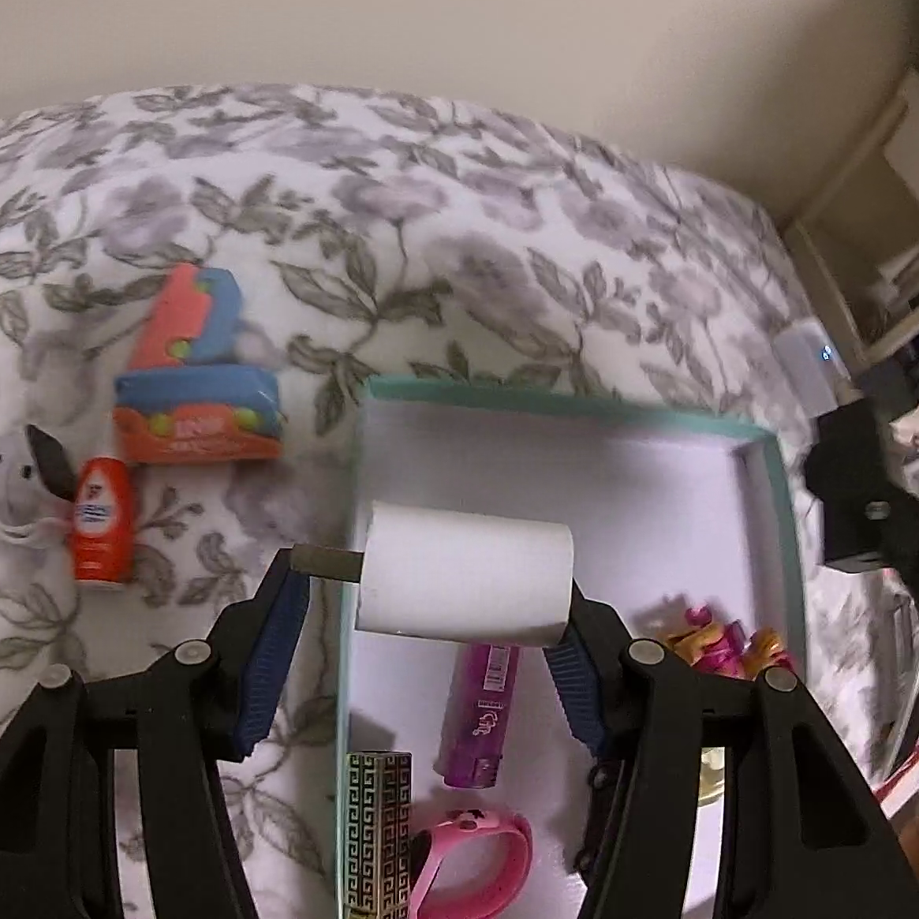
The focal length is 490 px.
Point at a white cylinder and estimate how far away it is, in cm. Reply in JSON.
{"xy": [468, 578], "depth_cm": 9.0}
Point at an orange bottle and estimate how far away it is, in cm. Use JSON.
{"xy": [102, 529], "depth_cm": 16.0}
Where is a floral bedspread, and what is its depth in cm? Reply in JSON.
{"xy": [495, 226], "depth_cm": 28.3}
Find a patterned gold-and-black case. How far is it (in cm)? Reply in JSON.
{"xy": [379, 833], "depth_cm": 12.3}
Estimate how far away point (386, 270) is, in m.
0.25
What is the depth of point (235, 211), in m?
0.25
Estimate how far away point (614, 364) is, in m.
0.26
